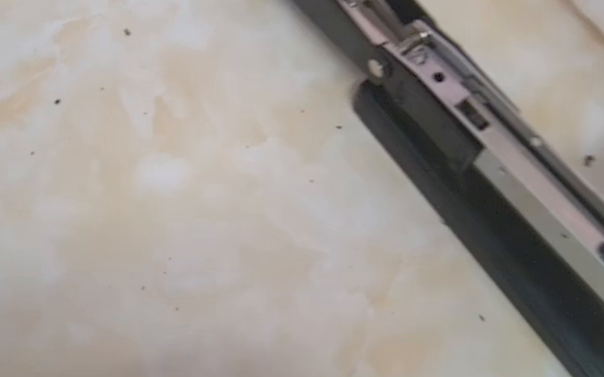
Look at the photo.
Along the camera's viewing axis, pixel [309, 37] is 7.9 inches out.
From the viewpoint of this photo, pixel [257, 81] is 7.7 inches away.
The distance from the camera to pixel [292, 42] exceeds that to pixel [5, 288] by 1.2 inches.
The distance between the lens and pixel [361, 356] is 6.3 inches.
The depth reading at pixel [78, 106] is 7.5 inches.
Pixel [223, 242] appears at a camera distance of 6.8 inches.
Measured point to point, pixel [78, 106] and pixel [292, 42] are 3.0 inches apart.
